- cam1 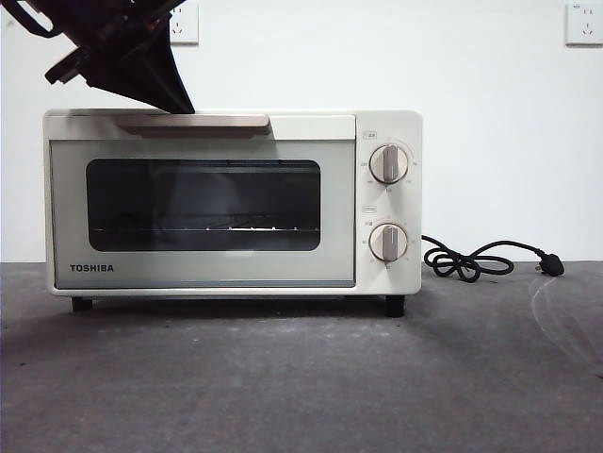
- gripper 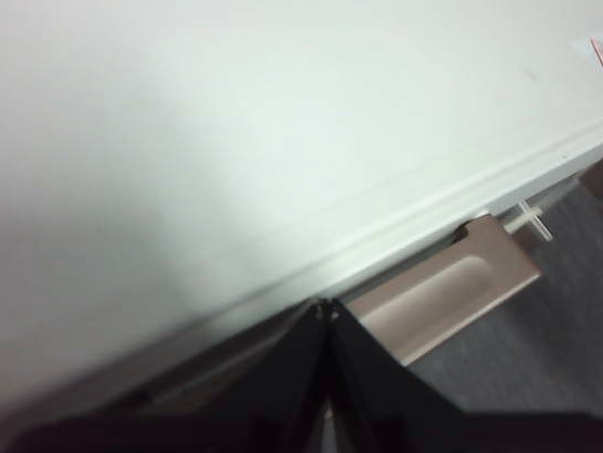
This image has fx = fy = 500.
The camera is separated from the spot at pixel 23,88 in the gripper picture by 15 cm.
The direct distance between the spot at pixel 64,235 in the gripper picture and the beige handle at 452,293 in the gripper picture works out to 11 cm.
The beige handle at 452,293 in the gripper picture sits 15 cm from the camera.
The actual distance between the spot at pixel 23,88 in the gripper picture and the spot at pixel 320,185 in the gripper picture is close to 9 cm.
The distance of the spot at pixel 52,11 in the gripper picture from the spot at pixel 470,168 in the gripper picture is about 14 cm.
